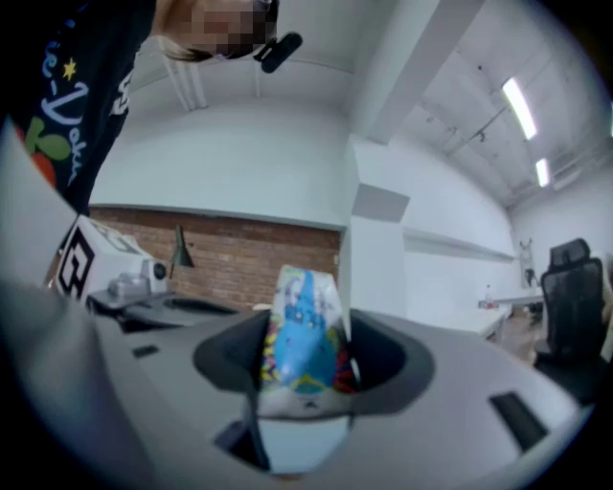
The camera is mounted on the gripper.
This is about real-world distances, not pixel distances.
Tell me how far it is between pixel 202,171 and pixel 269,303.
1.074 meters

What is the depth value of the small white-and-blue printed drink carton at 305,325?
0.077 meters

What's the distance from my viewpoint to pixel 365,237?
0.874 meters

